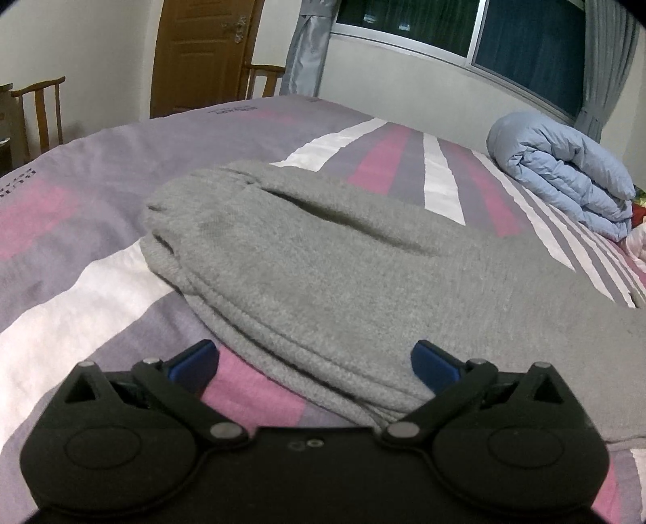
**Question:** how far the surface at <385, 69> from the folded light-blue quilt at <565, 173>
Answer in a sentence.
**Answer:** distance from the surface at <385, 69> to the folded light-blue quilt at <565, 173> is roughly 1135 millimeters

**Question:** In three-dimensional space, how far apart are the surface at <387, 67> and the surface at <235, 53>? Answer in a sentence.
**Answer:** Going straight from the surface at <387, 67> to the surface at <235, 53> covers 894 millimeters.

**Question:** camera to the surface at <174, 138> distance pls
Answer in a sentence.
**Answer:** The surface at <174, 138> sits 381 millimeters from the camera.

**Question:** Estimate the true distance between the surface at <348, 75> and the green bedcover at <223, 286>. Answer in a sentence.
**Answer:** This image doesn't seem to have a green bedcover in it.

